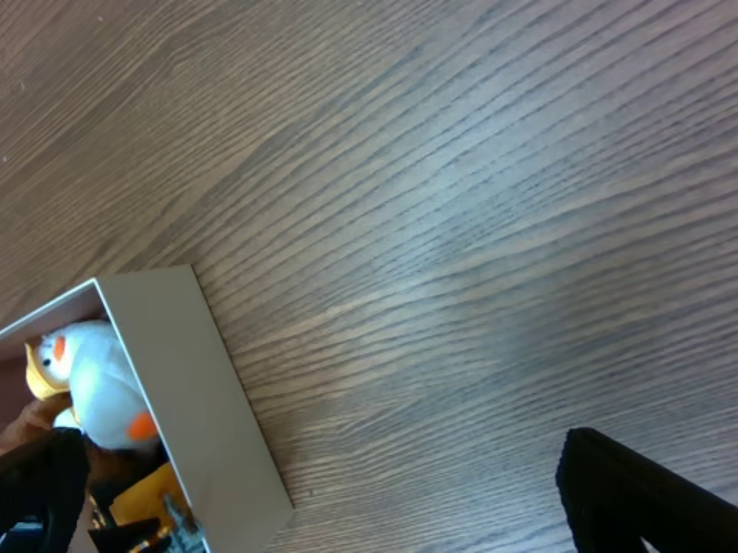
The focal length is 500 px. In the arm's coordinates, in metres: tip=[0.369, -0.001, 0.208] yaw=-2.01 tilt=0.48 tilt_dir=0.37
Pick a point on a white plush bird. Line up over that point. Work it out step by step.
White plush bird: pixel (79, 360)
Where the gripper would land: (445, 298)
Gap right in the picture ≈ -0.231 m
Gap up in the picture ≈ -0.048 m
Picture right, in the arm's axes = (cos(yaw), sin(yaw)) = (cos(-2.01), sin(-2.01)) = (-0.425, -0.905)
Picture up, in the arm's axes = (-sin(yaw), cos(yaw)) = (0.905, -0.425)
Move = gap right × picture right + gap up × picture up = -0.231 × (-0.425, -0.905) + (-0.048) × (0.905, -0.425) = (0.055, 0.229) m
New position = tip + move = (0.369, -0.001) + (0.055, 0.229) = (0.424, 0.228) m
Distance to move = √(0.055² + 0.229²) = 0.236 m
Already lined up (within 0.02 m)? 0.236 ≥ 0.02, so no
